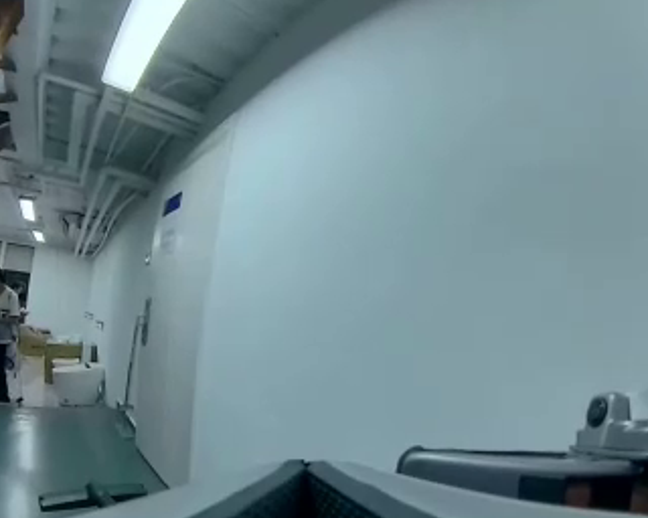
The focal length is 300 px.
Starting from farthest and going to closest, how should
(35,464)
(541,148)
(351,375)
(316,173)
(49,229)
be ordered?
(49,229)
(35,464)
(316,173)
(351,375)
(541,148)

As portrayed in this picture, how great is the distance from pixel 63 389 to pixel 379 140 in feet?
15.036

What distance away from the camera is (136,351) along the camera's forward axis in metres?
2.145

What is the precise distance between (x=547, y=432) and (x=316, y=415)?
586mm

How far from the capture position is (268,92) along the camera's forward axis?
1450 mm

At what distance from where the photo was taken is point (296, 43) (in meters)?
1.401

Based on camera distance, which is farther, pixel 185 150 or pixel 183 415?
pixel 185 150

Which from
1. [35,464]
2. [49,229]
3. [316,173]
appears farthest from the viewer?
[49,229]

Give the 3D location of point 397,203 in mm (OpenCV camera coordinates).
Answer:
(191, -147, 796)

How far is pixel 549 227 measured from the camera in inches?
21.24

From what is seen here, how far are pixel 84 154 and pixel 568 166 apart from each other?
11.744ft

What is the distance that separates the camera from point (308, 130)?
3.741 ft

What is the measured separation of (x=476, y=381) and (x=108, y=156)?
3113 millimetres

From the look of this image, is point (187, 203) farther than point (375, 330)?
Yes

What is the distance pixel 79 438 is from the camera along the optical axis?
5.809 ft

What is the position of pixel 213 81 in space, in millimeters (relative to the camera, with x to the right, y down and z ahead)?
(-728, -1238, 1937)

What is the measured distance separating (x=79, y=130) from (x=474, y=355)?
9.371 feet

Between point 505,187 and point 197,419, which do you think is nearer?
point 505,187

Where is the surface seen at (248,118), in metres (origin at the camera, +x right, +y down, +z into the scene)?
(-0.380, -0.738, 1.529)

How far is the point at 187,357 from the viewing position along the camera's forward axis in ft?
4.640

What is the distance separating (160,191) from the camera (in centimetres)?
251.5

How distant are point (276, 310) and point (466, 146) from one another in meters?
0.745

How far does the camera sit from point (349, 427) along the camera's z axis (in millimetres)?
718
